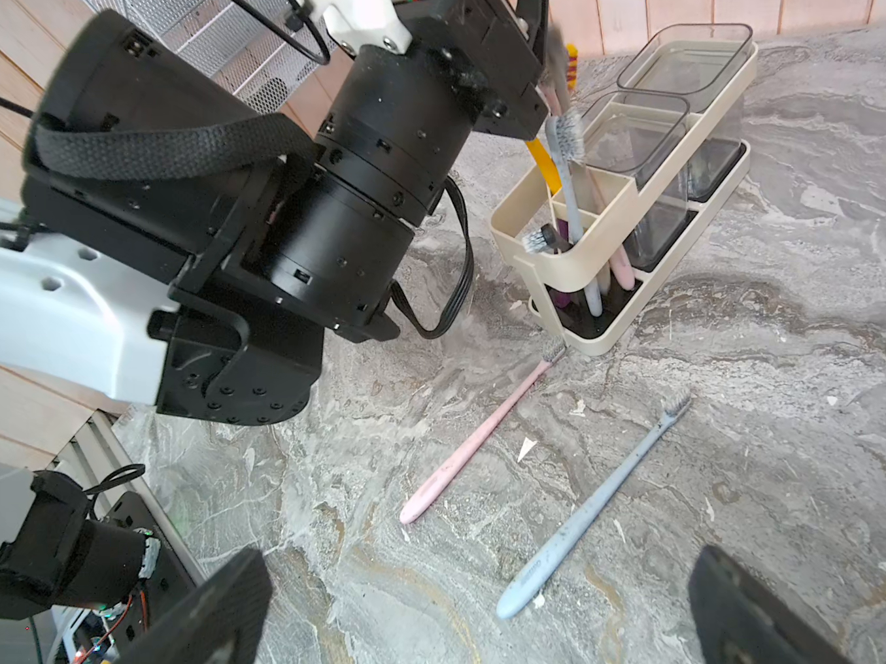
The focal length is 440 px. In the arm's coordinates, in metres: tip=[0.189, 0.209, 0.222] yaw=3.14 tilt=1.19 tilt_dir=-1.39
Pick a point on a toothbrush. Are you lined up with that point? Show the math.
Toothbrush: pixel (527, 584)
Where the gripper would land if it went straight down: (640, 657)
Error right in the image ~ -0.062 m
Error up in the image ~ 0.037 m
Image right, in the arm's axes = (cos(yaw), sin(yaw)) = (cos(3.14), sin(3.14)) = (-1.000, 0.002)
Image up, in the arm's axes = (-sin(yaw), cos(yaw)) = (-0.002, -1.000)
Move = error right * image right + error up * image up = -0.062 * (-1.000, 0.002) + 0.037 * (-0.002, -1.000) = (0.062, -0.037) m
New position = tip + move = (0.189, 0.209) + (0.062, -0.037) = (0.251, 0.172) m
Length of the move = sqrt(0.062**2 + (-0.037)**2) = 0.072 m
Lined up (within 0.02 m)? 0.072 >= 0.02, so no
